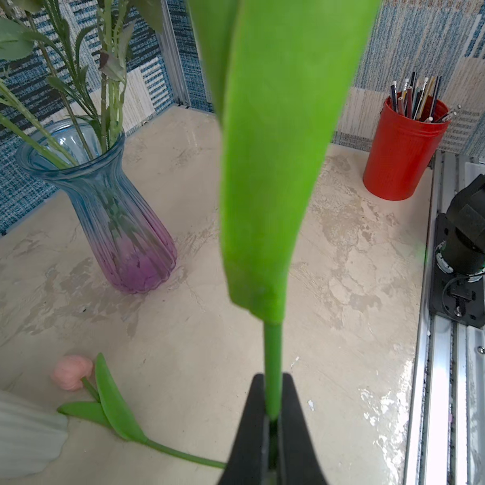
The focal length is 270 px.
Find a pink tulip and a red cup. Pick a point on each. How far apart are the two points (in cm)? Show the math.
Pink tulip: at (75, 366), depth ≈ 32.4 cm
Red cup: at (407, 140), depth ≈ 45.5 cm
Difference in the image plane ≈ 54.5 cm
Depth difference = 45.5 − 32.4 = 13.1 cm
Total distance = √(difference in the image plane² + depth difference²) = √(54.5² + 13.1²) = 56.1 cm
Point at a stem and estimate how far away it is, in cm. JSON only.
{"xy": [272, 329], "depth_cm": 7.7}
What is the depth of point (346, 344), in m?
0.372
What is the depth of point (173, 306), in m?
0.405
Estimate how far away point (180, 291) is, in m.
0.422
